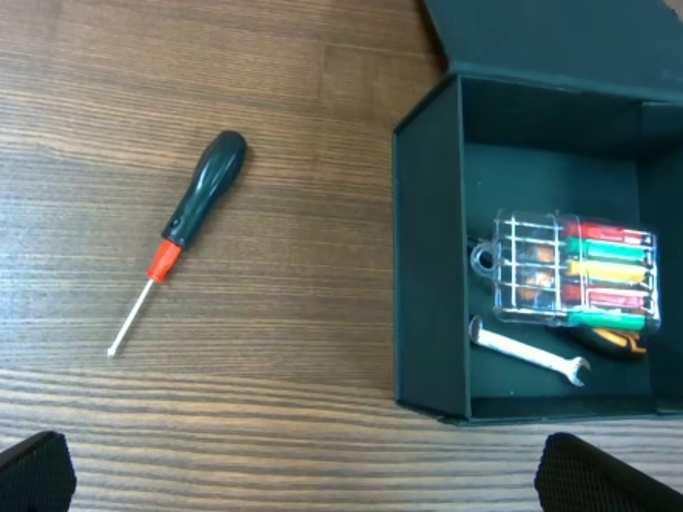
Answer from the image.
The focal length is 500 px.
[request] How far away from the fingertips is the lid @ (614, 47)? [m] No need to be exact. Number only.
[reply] 0.33
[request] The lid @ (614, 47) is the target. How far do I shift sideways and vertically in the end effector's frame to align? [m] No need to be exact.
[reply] 0.19 right; 0.07 up
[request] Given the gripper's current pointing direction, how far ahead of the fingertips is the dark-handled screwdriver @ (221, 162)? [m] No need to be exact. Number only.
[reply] 0.22
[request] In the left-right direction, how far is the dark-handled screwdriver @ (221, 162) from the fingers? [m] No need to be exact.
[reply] 0.05 left
